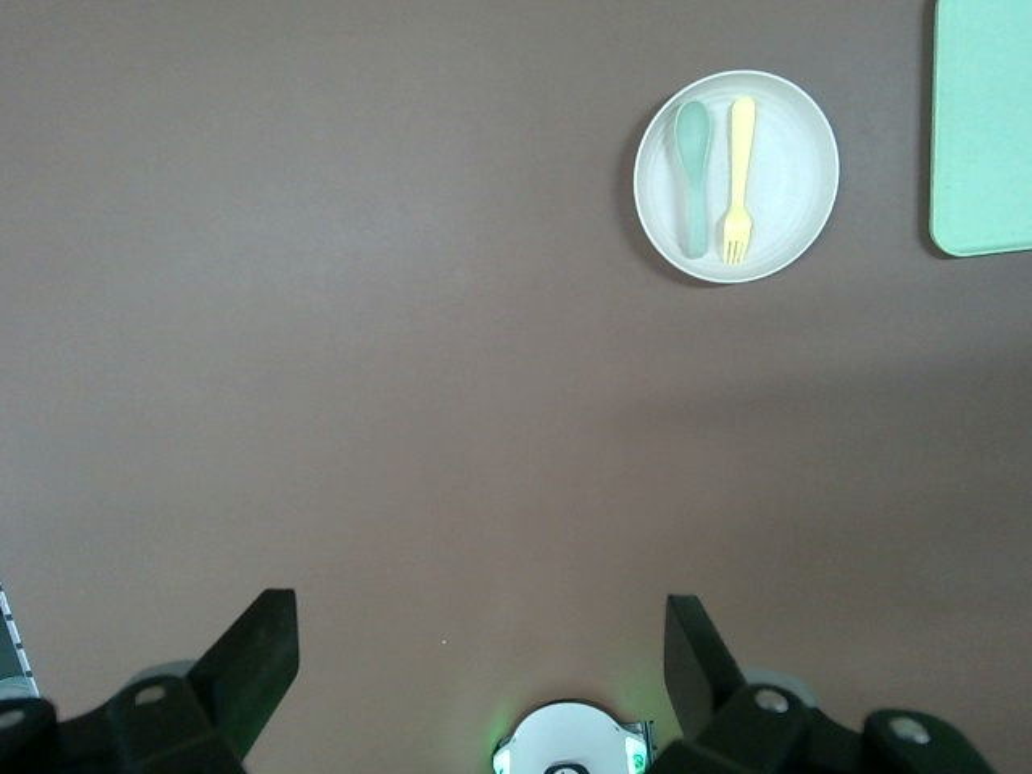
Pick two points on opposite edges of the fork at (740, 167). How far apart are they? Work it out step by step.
Actual span ≈ 15.9 cm
Endpoints: (735, 264), (745, 98)
Apparent span = √((745 - 735)² + (264 - 98)²) = 166 px
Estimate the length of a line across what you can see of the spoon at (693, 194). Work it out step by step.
Actual span ≈ 14.9 cm
Endpoints: (693, 100), (693, 257)
Apparent span = 257 - 100 = 157 px
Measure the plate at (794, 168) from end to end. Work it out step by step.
Actual span ≈ 20.2 cm
Endpoints: (736, 71), (736, 281)
Apparent span = 281 - 71 = 210 px
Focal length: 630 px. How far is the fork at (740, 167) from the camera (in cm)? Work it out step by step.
Distance = focal length × actual span / apparent span = 630 × 15.9 / 166 = 60.3 cm
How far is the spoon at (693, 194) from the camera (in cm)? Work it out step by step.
Distance = focal length × actual span / apparent span = 630 × 14.9 / 157 = 59.8 cm
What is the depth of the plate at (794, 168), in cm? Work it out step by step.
Distance = focal length × actual span / apparent span = 630 × 20.2 / 210 = 60.6 cm
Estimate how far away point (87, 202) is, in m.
0.652
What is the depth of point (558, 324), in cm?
66.5
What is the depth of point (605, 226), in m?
0.643
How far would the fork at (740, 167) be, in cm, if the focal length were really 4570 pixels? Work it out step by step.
Distance = focal length × actual span / apparent span = 4570 × 15.9 / 166 = 437.7 cm
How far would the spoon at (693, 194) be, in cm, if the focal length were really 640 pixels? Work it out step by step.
Distance = focal length × actual span / apparent span = 640 × 14.9 / 157 = 60.7 cm
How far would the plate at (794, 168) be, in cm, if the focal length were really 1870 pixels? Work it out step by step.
Distance = focal length × actual span / apparent span = 1870 × 20.2 / 210 = 179.9 cm
